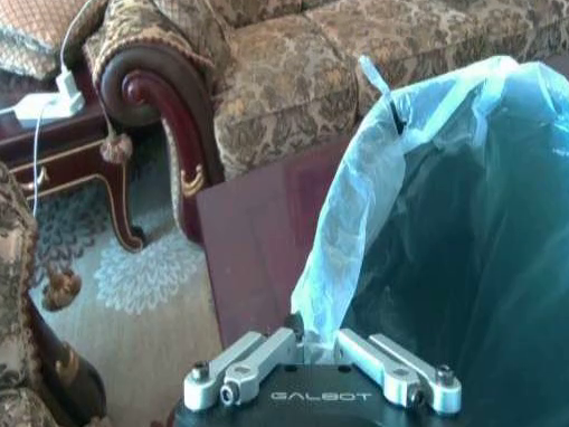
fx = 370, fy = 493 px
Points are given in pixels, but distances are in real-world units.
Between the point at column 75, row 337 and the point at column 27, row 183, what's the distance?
about 43.2 centimeters

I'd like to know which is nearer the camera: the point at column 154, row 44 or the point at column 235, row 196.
the point at column 235, row 196

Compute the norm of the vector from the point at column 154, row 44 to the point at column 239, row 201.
about 54.0 centimeters

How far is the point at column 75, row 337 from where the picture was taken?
about 131.3 centimeters

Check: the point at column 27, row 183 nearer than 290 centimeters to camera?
yes

